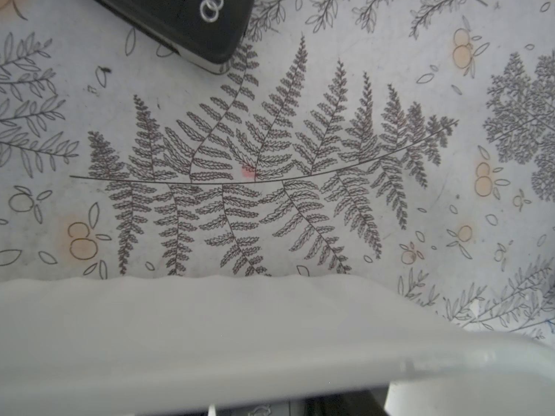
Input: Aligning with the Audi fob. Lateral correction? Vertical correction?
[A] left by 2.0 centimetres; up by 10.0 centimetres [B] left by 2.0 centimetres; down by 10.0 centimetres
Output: [A]
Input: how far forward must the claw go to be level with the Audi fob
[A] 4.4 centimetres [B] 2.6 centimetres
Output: [B]
